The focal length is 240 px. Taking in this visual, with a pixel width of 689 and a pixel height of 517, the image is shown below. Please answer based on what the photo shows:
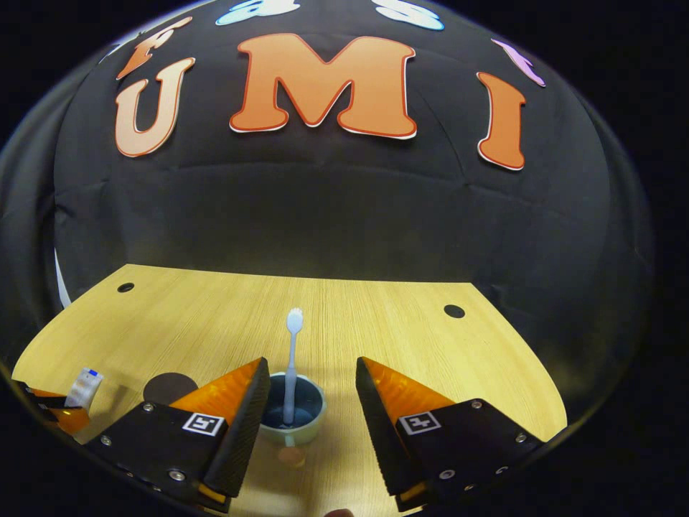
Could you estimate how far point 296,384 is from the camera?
0.610 ft

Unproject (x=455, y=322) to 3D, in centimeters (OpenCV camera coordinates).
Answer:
(23.4, 14.5, 41.8)

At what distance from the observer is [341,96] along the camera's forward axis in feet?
1.085

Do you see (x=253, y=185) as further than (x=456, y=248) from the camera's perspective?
No

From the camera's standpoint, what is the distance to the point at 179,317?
336 millimetres

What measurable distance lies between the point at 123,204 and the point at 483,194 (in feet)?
3.088

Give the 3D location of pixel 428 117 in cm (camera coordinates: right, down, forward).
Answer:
(18.4, -31.9, 35.8)

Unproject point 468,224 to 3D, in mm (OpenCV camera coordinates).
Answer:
(304, -94, 495)

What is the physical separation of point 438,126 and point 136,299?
0.782 meters

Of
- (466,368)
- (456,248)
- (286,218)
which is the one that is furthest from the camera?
(456,248)

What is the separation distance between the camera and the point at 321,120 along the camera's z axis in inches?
14.02

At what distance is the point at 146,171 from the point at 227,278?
0.383 meters

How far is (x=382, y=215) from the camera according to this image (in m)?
0.477

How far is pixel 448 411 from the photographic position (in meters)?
0.068

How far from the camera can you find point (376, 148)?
397 millimetres

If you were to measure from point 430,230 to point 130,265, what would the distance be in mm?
873

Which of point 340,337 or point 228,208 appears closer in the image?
point 340,337

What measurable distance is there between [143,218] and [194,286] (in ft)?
0.903

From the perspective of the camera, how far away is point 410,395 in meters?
0.093

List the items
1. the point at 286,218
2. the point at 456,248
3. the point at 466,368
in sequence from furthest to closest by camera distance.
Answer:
1. the point at 456,248
2. the point at 286,218
3. the point at 466,368

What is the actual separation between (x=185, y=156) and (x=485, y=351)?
751 mm

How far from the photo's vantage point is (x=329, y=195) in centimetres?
44.8
